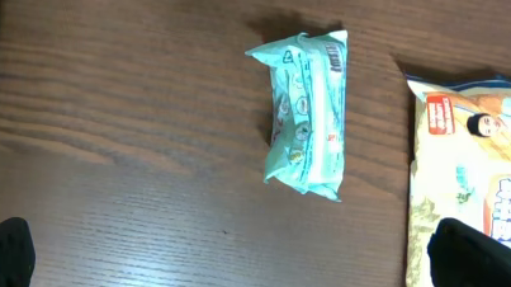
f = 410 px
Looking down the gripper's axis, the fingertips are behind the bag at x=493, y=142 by 18cm.
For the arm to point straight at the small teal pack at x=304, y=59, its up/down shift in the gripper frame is 3cm down.
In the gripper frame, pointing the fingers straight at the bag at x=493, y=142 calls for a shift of 19cm to the right and 8cm down.
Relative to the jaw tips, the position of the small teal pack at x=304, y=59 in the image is higher.
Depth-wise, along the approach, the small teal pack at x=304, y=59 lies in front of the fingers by 19cm.
